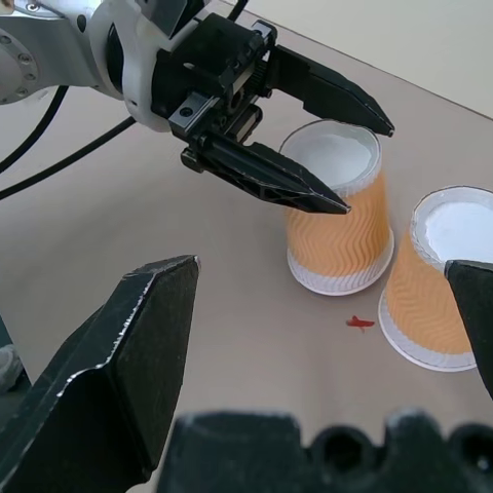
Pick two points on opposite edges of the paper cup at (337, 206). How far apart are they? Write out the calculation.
Physical size ≈ 10.5 cm
Opposite edges: (332, 122), (343, 294)
Size in pixels = sqrt((343 - 332)^2 + (294 - 122)^2) = 172 px
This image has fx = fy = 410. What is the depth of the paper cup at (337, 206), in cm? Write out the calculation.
Distance from the camera = focal length * physical size / size in pixels = 410 * 10.5 / 172 = 25.0 cm
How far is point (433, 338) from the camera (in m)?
0.22
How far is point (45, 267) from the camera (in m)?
0.31
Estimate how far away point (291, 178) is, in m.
0.18
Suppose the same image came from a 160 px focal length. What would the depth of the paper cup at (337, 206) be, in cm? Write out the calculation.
Distance from the camera = focal length * physical size / size in pixels = 160 * 10.5 / 172 = 9.8 cm
